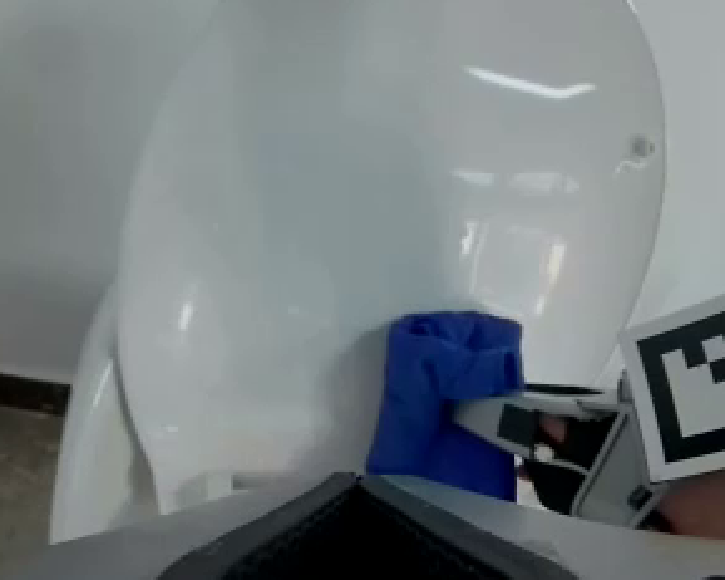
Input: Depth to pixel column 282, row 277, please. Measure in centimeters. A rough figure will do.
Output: 21 cm.
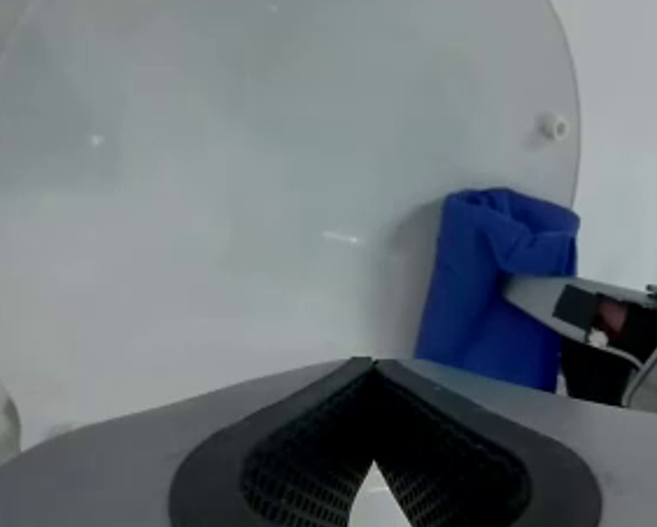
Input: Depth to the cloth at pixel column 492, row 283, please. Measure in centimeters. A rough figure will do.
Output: 21 cm.
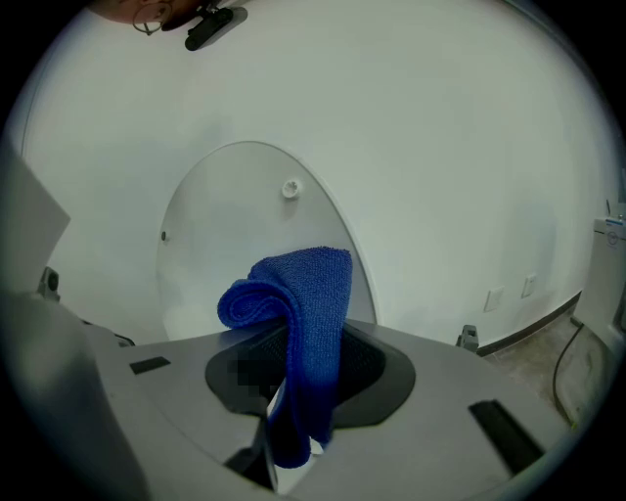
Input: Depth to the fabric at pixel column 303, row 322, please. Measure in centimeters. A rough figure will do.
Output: 8 cm.
